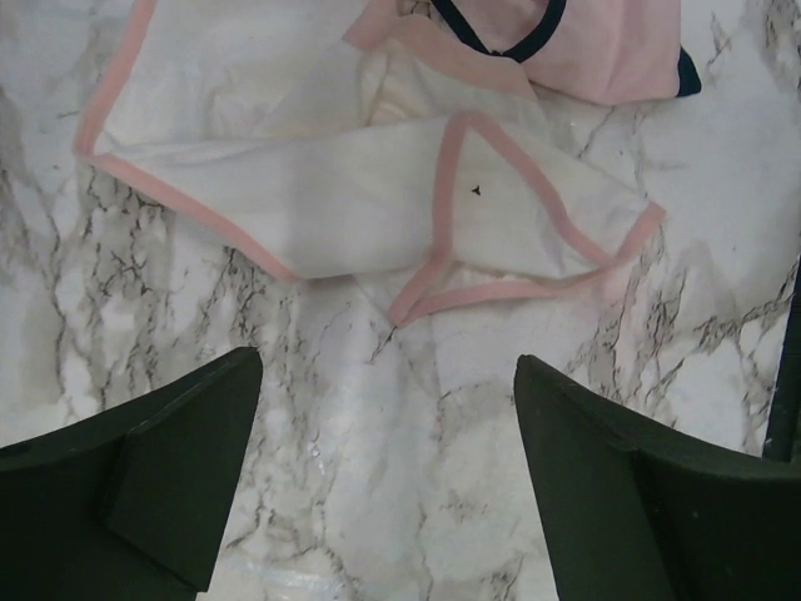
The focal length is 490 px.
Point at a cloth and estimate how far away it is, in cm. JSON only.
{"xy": [366, 182], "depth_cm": 21.1}
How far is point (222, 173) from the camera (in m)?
0.217
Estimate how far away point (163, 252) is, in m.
0.234
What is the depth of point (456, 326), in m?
0.236
